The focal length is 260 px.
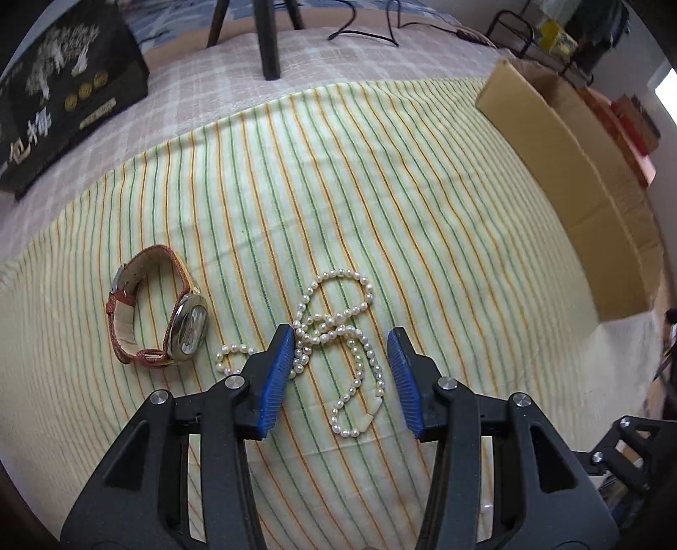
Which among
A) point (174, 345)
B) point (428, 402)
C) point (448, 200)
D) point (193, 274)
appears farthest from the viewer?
point (448, 200)

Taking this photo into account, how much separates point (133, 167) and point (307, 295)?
156mm

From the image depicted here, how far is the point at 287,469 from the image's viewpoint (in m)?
0.095

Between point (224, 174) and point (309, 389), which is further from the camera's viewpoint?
point (224, 174)

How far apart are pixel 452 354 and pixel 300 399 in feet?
0.259

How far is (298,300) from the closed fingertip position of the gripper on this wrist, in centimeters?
2.8

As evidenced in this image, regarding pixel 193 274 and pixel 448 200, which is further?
pixel 448 200

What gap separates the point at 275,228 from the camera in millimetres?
130

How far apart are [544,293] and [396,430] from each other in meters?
0.135

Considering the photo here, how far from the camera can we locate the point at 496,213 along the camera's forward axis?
0.153 metres

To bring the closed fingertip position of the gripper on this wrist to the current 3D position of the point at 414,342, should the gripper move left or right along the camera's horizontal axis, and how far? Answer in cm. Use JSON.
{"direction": "right", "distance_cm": 3.7}

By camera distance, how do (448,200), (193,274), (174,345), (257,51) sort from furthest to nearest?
(257,51) > (448,200) > (193,274) > (174,345)

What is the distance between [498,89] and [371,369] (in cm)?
24.0

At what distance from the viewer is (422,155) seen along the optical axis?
0.522ft

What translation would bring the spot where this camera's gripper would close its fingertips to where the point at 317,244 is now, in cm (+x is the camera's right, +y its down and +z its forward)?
(-1.1, -4.6, 0.0)

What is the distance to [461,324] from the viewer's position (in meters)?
0.126

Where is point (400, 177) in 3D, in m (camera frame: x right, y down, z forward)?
(0.037, -0.055, 0.150)

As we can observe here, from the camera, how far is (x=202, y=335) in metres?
0.108

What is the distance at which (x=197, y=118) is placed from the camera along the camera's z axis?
0.151m

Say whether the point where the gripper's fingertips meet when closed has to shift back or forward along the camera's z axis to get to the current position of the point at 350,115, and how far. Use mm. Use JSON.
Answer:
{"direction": "forward", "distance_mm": 32}

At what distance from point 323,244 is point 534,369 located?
155 mm

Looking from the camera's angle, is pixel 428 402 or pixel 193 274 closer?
pixel 428 402

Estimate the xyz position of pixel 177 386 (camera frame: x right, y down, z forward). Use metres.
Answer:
(-0.080, 0.059, 0.100)

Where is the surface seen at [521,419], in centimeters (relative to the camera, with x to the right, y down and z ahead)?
(5.4, 4.5, 5.3)

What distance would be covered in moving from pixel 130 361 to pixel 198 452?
5.9 cm

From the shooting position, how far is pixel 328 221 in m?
0.135

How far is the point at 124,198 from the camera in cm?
12.4
